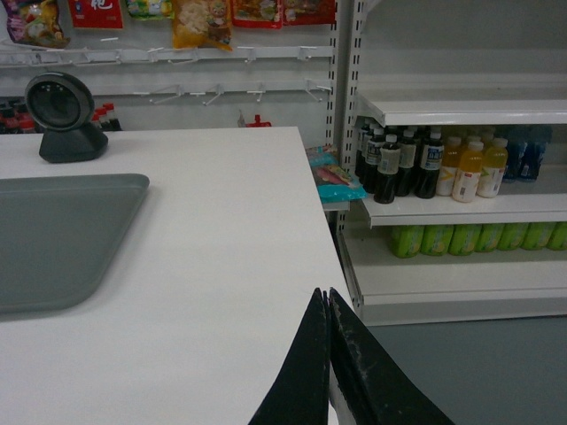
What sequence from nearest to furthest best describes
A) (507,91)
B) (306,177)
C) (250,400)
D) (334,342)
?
(334,342)
(250,400)
(306,177)
(507,91)

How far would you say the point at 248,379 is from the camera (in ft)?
0.77

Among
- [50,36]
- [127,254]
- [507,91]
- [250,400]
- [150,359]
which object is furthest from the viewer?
[507,91]

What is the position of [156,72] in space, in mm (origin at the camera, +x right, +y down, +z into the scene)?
(-419, -464, 1112)

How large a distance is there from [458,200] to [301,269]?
0.93 metres

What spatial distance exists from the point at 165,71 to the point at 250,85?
268mm

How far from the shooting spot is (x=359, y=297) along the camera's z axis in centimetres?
114.7

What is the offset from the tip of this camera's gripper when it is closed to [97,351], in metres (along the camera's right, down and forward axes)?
(-0.148, 0.073, 0.154)

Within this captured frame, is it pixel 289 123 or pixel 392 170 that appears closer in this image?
pixel 392 170

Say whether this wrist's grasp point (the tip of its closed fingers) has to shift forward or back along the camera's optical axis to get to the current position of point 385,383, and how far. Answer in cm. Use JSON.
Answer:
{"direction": "back", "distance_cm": 3.5}

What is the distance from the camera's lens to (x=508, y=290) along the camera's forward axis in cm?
114.3

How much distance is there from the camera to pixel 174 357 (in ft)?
0.82

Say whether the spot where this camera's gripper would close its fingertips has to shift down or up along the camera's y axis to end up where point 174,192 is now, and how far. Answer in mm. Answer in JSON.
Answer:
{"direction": "up", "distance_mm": 59}

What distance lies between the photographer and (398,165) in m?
1.06

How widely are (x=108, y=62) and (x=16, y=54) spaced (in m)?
0.26

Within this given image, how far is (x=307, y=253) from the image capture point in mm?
364

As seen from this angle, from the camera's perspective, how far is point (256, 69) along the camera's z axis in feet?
3.72

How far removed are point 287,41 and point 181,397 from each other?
1108mm

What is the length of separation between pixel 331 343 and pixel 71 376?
0.768ft

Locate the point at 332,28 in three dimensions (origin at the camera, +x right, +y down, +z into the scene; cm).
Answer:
(13.5, -59.8, 110.7)

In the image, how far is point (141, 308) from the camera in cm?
29.2

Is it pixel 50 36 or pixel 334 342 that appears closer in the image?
pixel 334 342

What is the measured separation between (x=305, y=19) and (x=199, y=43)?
1.056 ft

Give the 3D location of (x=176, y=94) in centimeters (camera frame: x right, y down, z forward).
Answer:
(-36.5, -40.5, 114.4)

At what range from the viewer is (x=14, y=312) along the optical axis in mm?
279

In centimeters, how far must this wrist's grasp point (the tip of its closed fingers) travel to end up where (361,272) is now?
115.8

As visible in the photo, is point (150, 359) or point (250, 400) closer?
point (250, 400)
